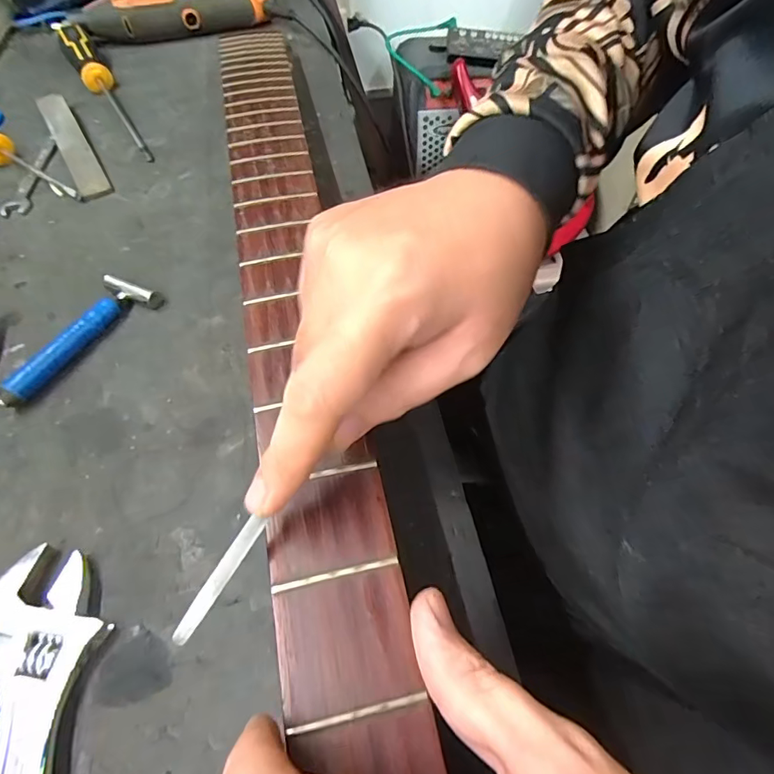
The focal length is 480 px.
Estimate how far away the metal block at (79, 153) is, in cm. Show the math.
Opposite edges: (48, 94), (99, 196)
Actual size parallel to the image plane ≈ 10.2 cm
Size in the image = √((99 − 48)² + (196 − 94)²) = 114 px
Depth = focal length × actual size / size in the image = 480 × 10.2 / 114 = 42.9 cm
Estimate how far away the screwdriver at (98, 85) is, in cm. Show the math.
Opposite edges: (61, 22), (152, 162)
Actual size parallel to the image plane ≈ 16.7 cm
Size in the image = √((152 − 61)² + (162 − 22)²) = 167 px
Depth = focal length × actual size / size in the image = 480 × 16.7 / 167 = 48.0 cm
